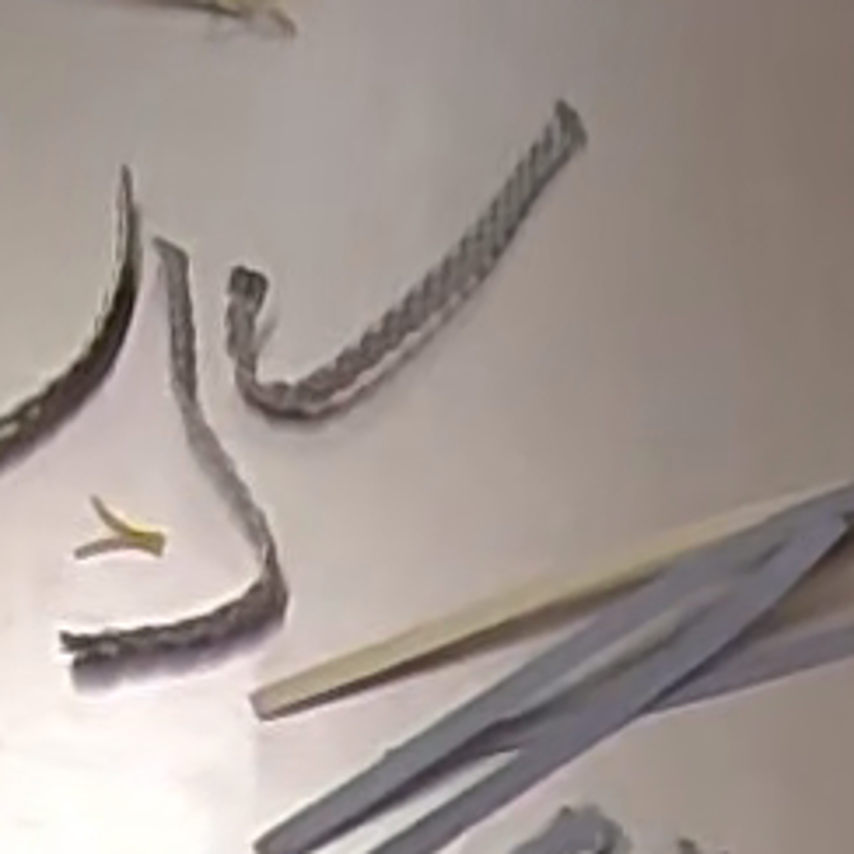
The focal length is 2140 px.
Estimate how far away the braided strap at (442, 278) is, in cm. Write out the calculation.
Edge pixels: (225, 325), (586, 141)
Actual size ≈ 11.6 cm
Size in pixels = √((586 − 225)² + (325 − 141)²) = 405 px
Depth = focal length × actual size / size in pixels = 2140 × 11.6 / 405 = 61.3 cm
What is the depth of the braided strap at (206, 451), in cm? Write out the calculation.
Edge pixels: (182, 248), (81, 673)
Actual size ≈ 11.7 cm
Size in pixels = √((182 − 81)² + (673 − 248)²) = 437 px
Depth = focal length × actual size / size in pixels = 2140 × 11.7 / 437 = 57.3 cm
